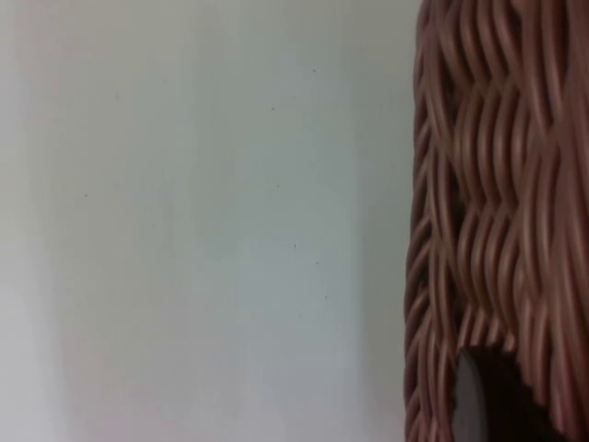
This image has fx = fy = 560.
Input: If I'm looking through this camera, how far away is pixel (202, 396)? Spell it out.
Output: two hundred sixty-four millimetres
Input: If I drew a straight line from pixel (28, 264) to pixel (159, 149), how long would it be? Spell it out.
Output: seventy millimetres
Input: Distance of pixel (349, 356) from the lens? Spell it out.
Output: three hundred millimetres
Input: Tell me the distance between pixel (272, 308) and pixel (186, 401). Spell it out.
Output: fifty-eight millimetres
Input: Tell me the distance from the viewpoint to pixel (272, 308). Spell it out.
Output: two hundred seventy-six millimetres
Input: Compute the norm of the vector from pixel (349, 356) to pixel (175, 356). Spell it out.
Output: ninety-four millimetres
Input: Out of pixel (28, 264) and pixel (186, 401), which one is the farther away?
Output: pixel (186, 401)
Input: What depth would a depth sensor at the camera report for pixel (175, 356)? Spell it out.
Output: two hundred fifty-seven millimetres
